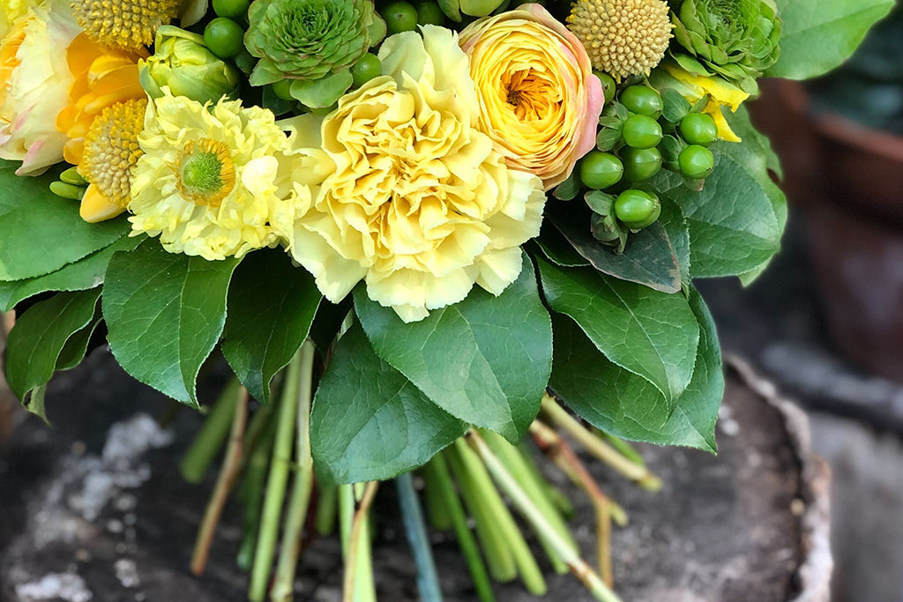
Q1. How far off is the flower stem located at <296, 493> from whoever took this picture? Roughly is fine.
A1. 58 cm

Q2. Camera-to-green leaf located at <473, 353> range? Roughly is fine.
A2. 46 cm

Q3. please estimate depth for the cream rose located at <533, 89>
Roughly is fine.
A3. 45 cm

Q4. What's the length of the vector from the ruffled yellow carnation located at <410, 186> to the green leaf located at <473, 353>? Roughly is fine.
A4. 6 cm

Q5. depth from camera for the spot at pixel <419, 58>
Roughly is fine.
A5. 44 cm

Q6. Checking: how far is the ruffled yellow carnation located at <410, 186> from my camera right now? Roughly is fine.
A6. 44 cm

